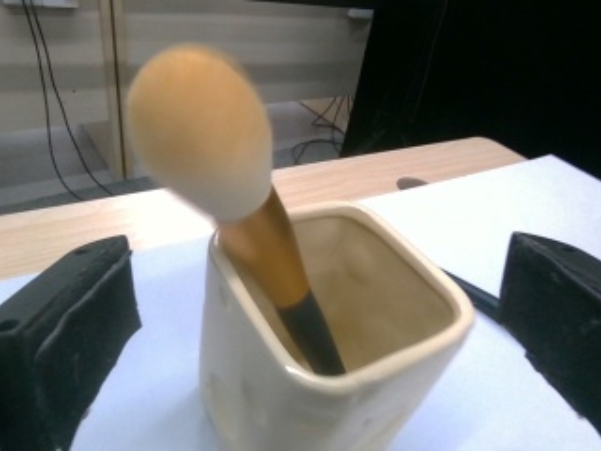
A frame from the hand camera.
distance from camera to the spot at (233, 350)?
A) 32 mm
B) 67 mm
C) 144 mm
C)
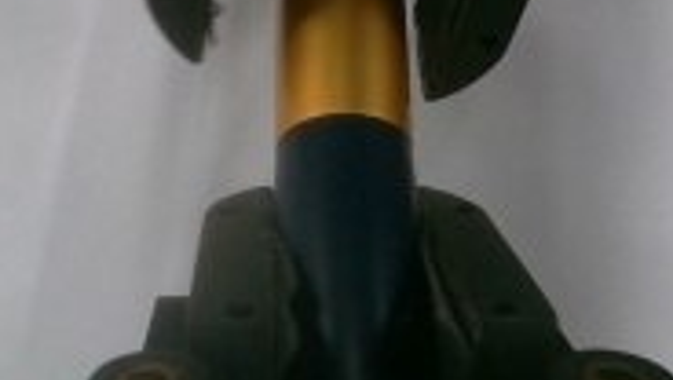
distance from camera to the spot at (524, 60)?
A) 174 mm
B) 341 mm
A)
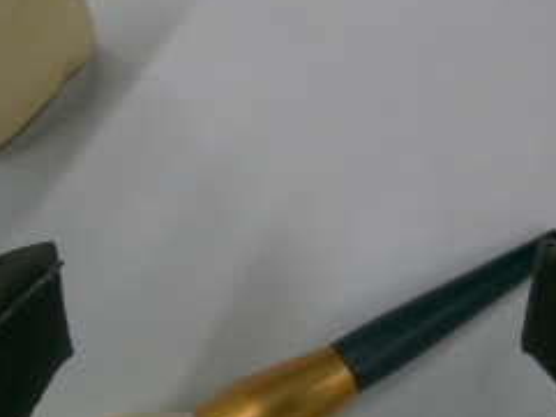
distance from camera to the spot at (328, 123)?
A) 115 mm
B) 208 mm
B)
